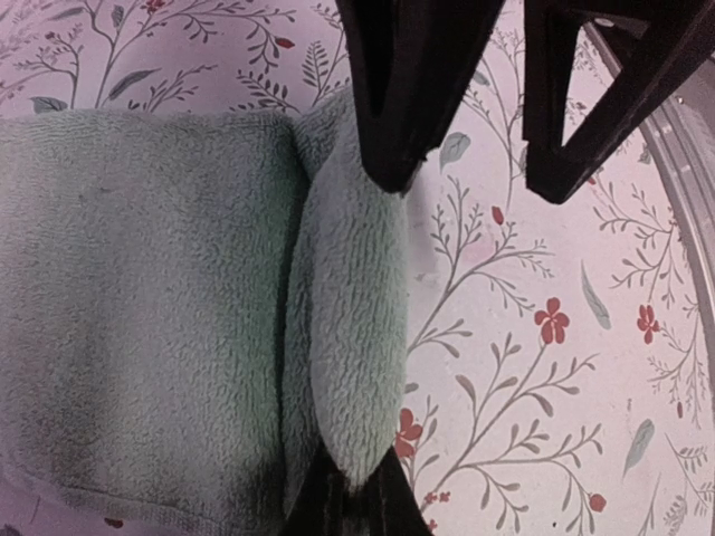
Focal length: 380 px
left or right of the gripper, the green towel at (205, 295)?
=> Left!
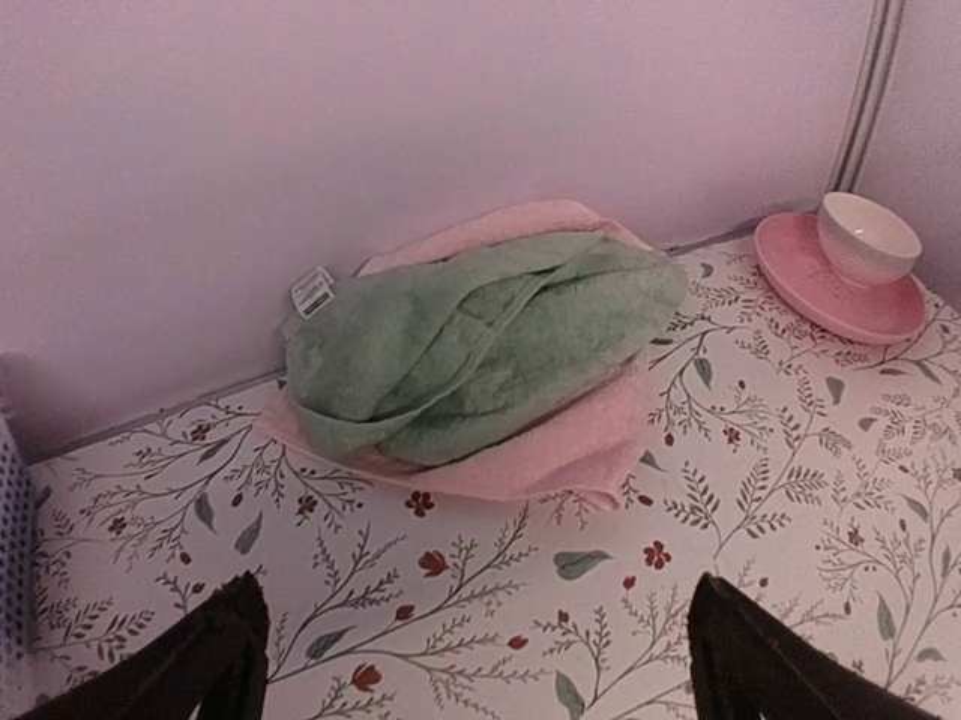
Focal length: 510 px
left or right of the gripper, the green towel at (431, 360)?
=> Left!
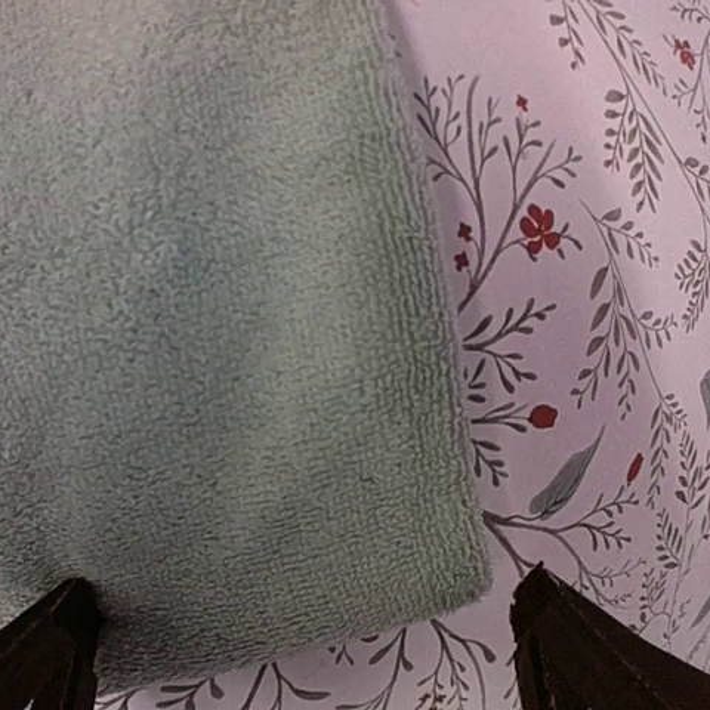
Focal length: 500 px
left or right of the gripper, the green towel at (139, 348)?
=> Left!
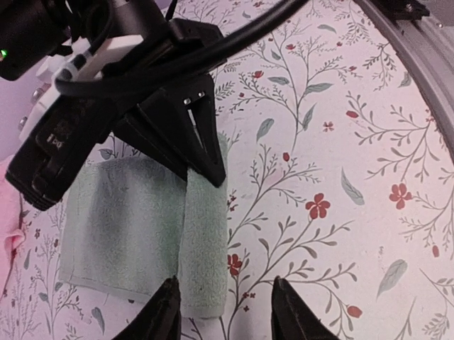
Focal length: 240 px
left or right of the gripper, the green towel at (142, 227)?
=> Left!
